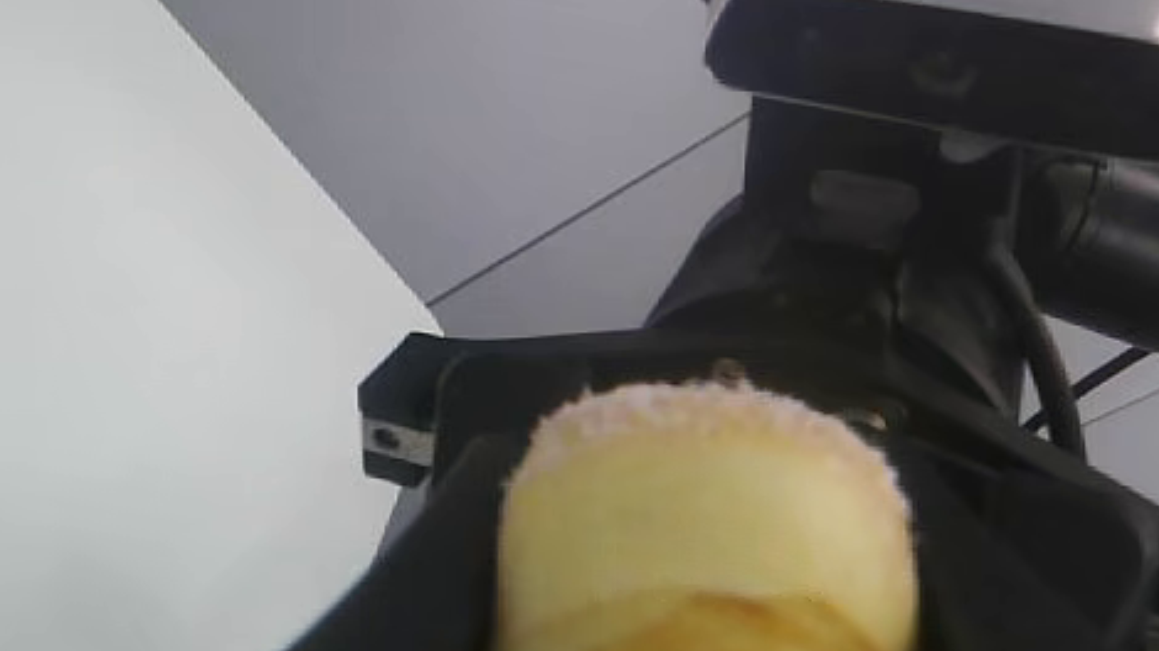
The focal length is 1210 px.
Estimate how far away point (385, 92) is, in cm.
87.2
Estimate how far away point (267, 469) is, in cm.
55.1
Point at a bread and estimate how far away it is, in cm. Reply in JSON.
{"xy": [706, 570], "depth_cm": 8.0}
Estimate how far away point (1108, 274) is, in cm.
30.5
